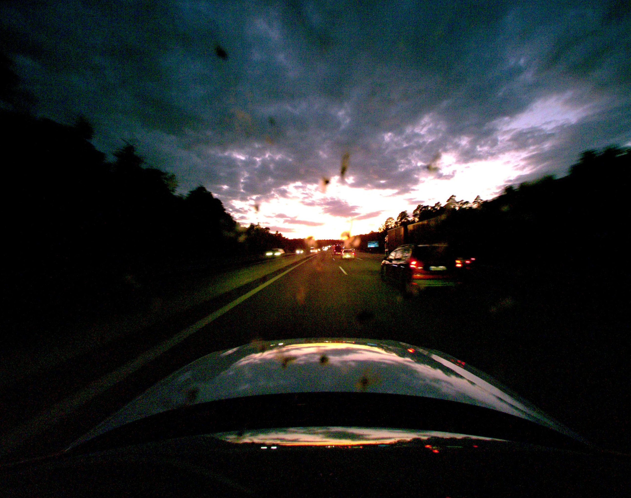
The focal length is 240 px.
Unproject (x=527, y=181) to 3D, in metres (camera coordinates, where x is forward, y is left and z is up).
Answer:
(50.67, -45.89, 14.51)

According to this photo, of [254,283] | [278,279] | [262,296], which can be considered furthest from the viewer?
[278,279]

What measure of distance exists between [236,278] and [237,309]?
4156 millimetres

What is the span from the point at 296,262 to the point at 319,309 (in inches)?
876

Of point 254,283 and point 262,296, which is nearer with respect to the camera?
point 262,296

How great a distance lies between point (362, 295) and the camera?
7786 mm

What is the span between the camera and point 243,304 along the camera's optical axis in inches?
270

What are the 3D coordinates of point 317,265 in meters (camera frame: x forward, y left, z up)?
(22.90, -0.21, -1.56)

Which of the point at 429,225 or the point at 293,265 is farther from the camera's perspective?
the point at 293,265

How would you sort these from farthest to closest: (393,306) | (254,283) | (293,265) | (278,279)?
1. (293,265)
2. (278,279)
3. (254,283)
4. (393,306)

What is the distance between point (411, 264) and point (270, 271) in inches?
401

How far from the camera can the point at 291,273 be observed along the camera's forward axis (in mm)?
15379

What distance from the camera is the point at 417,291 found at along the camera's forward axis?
6640 millimetres

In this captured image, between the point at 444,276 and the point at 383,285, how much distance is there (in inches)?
148

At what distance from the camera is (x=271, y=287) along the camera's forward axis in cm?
997

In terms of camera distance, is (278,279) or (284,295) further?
(278,279)

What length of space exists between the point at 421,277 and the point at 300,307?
135 inches

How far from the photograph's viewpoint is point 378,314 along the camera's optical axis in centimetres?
552

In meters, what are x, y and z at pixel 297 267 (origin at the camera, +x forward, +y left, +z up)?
(20.63, 1.55, -1.57)

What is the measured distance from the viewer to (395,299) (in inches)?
281

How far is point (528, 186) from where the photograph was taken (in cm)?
4538

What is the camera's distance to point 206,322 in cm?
518

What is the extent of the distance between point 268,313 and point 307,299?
1727 mm
